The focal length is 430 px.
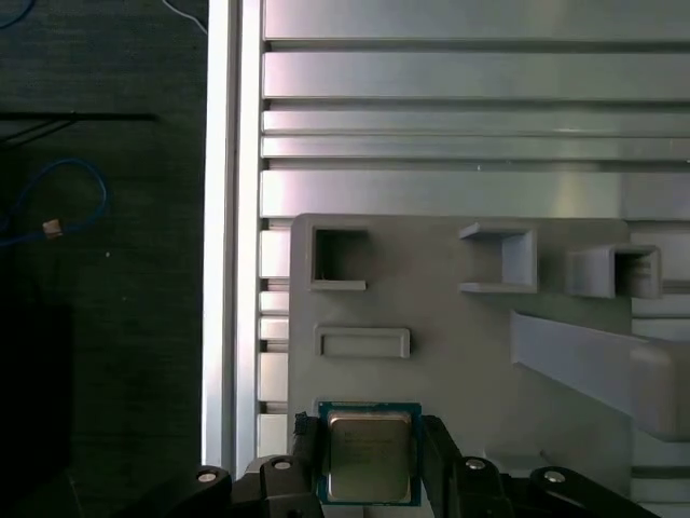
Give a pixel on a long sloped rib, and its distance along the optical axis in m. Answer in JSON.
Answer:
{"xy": [589, 362], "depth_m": 0.183}

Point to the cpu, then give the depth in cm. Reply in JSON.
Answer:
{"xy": [368, 459], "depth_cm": 14.4}

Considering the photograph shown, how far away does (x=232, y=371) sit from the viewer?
28.3 cm

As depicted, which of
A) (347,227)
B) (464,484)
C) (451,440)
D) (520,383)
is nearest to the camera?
(464,484)

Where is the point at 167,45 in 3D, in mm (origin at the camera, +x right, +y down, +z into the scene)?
(-487, -598, 1157)

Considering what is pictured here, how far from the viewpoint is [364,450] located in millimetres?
144

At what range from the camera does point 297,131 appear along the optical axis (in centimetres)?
28.4

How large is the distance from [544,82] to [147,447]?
1.23 metres

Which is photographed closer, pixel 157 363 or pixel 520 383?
pixel 520 383

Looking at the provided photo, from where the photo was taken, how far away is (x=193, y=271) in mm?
1141

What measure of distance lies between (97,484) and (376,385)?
120.4cm

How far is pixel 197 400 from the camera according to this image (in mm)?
1125

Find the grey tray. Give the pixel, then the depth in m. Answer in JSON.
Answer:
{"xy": [464, 356], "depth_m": 0.270}

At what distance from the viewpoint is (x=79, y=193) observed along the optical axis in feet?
3.80

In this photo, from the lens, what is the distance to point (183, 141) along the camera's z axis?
1151 mm

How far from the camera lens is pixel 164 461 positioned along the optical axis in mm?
1121

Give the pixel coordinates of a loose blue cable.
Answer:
(54, 201)

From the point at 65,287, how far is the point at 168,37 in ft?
2.42

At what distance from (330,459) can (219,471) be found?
0.171ft

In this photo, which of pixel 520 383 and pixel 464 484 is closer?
pixel 464 484

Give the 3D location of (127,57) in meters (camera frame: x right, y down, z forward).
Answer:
(-0.600, -0.568, 1.162)
